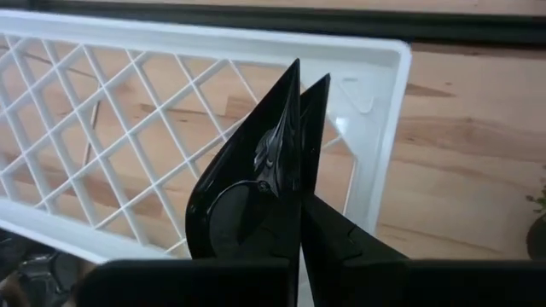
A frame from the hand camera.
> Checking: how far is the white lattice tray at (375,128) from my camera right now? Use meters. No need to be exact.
0.13 m
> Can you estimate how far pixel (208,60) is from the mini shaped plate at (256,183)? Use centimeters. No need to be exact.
8 cm
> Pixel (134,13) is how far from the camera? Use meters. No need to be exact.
0.34 m
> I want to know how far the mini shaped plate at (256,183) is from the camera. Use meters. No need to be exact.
0.12 m
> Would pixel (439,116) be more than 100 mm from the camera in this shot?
Yes
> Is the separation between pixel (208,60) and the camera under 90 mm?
No
